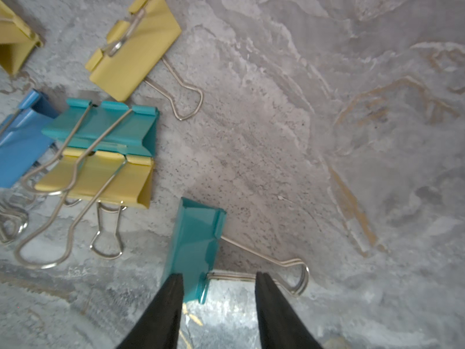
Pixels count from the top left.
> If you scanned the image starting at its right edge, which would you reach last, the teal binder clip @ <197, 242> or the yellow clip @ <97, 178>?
the yellow clip
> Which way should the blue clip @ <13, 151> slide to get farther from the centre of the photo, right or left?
left
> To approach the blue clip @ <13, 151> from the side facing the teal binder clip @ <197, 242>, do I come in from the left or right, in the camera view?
right
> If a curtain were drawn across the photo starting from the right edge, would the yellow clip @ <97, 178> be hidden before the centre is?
no
